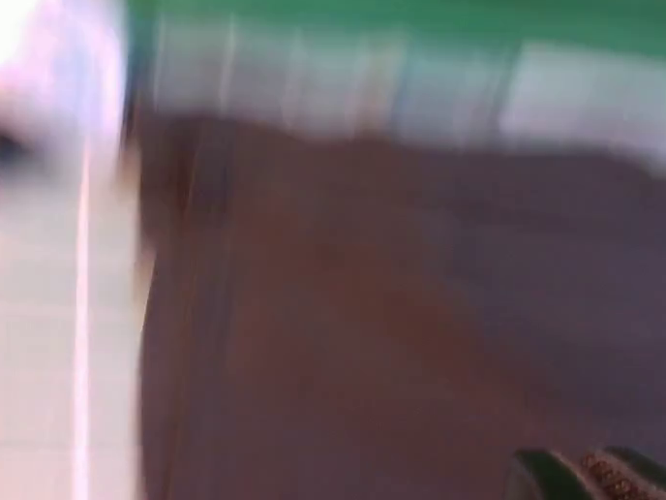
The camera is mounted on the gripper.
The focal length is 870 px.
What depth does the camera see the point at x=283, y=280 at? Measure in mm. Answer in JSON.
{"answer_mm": 448}

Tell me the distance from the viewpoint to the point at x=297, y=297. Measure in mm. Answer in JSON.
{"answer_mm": 445}

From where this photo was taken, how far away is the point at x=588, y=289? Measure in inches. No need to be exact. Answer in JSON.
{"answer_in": 20}

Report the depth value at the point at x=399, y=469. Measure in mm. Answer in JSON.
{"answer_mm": 408}

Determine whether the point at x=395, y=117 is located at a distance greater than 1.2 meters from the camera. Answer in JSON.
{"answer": false}

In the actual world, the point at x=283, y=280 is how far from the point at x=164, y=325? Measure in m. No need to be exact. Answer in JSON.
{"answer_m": 0.07}

